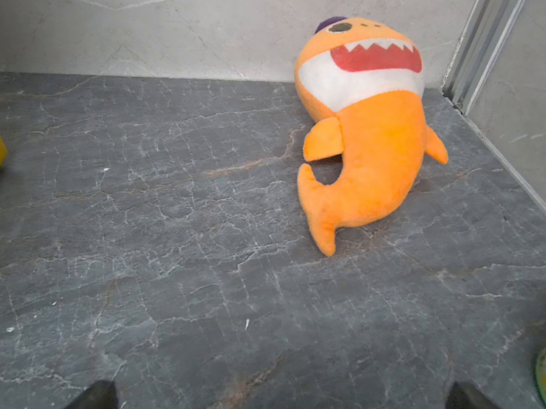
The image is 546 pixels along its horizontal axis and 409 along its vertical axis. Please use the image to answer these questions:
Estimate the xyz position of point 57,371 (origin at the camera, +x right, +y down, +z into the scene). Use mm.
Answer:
(-110, 80, 180)

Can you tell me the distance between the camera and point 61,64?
0.42 metres

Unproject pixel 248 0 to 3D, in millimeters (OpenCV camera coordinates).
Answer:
(-27, -214, 383)

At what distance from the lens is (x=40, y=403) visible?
17.0 centimetres

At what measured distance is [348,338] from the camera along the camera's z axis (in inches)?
7.84

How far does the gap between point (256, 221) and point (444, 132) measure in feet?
0.80

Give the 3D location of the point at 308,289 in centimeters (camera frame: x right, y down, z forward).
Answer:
(2.3, 5.2, 22.0)

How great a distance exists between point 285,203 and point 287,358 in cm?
11.6

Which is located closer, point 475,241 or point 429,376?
point 429,376

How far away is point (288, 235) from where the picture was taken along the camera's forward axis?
0.25 metres

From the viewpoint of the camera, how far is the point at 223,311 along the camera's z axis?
8.15 inches

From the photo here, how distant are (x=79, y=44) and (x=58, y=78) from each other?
0.160ft

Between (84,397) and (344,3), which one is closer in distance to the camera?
(84,397)

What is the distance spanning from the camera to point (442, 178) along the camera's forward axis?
310mm

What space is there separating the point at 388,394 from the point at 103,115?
13.03 inches

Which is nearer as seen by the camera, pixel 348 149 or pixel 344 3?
pixel 348 149

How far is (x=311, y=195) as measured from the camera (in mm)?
241

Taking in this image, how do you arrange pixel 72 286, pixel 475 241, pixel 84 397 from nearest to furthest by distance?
pixel 84 397, pixel 72 286, pixel 475 241

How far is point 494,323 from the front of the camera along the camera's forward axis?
21.2 cm

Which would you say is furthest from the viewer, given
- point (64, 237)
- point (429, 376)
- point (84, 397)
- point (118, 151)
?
point (118, 151)

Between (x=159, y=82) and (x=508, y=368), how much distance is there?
1.316 feet

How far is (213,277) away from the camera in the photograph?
0.732 feet

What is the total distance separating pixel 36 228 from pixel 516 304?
33.2 centimetres
